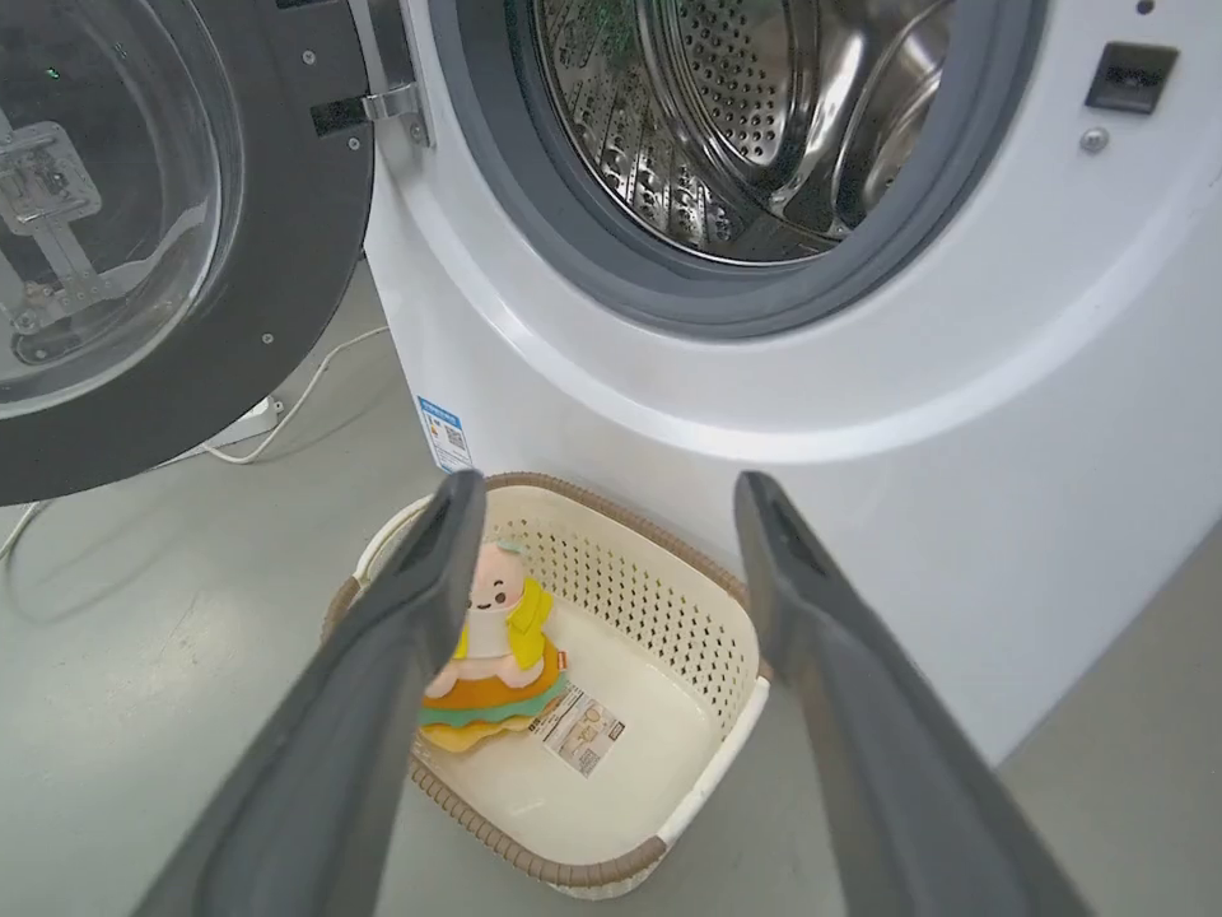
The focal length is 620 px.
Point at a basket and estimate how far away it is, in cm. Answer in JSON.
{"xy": [579, 817], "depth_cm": 47.9}
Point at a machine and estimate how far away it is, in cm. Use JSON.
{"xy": [942, 256], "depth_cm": 28.2}
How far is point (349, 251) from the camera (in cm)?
46.5
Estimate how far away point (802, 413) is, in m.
0.377
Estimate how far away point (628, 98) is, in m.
0.655
